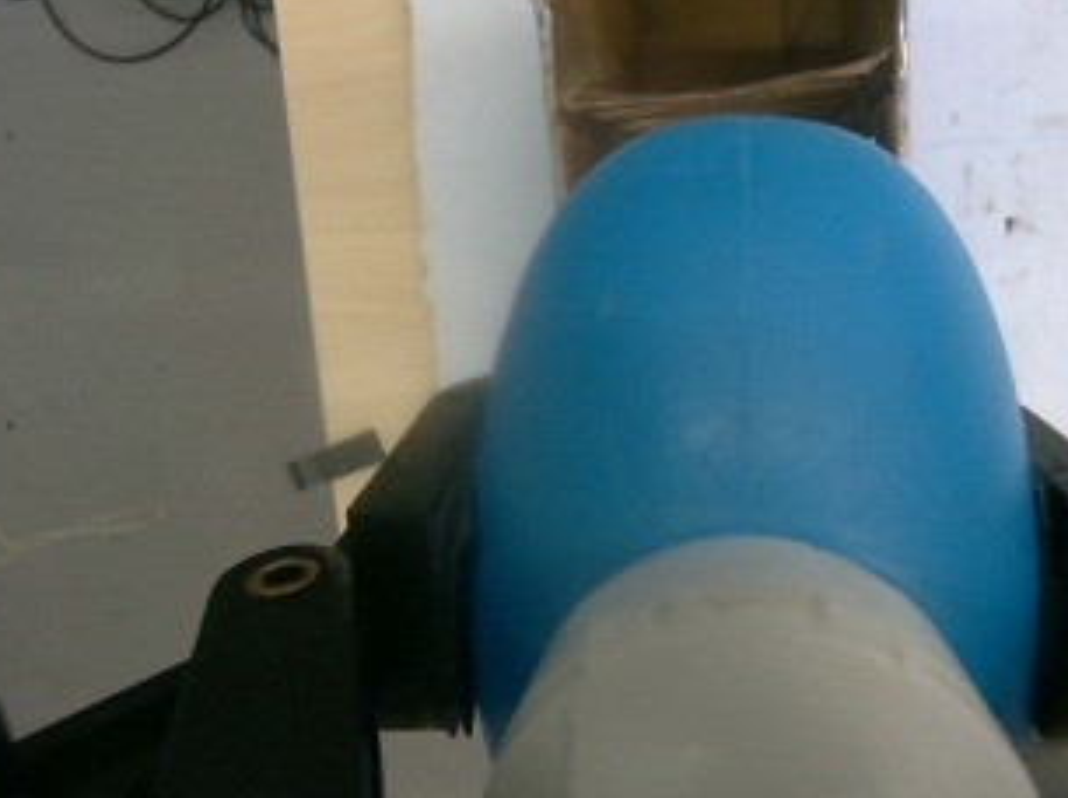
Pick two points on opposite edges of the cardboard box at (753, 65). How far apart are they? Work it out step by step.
Actual size ≈ 10.5 cm
Edges: (546, 73), (903, 60)
Apparent size = √((903 − 546)² + (73 − 60)²) = 357 px
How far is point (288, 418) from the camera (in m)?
1.169
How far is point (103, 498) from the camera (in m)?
1.244
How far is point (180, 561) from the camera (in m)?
1.239
